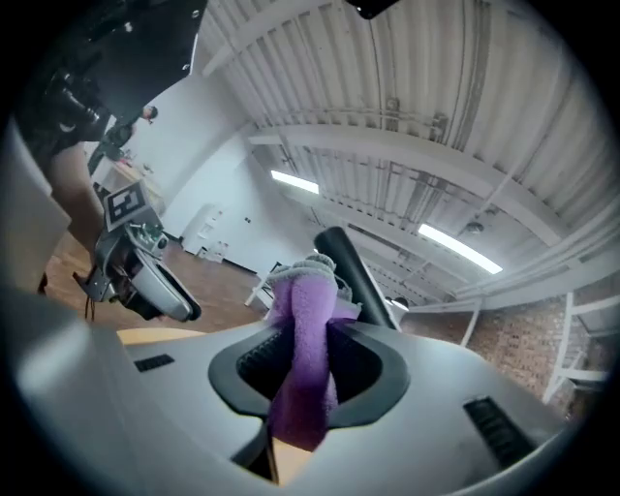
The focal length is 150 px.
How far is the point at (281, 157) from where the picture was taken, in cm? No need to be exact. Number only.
311

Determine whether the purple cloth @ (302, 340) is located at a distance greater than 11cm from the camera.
Nope.

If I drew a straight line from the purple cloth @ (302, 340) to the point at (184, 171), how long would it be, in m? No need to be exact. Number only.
3.35

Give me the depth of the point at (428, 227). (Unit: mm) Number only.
1415

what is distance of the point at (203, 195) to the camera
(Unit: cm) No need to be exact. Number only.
241

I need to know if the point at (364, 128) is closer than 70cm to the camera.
Nope.

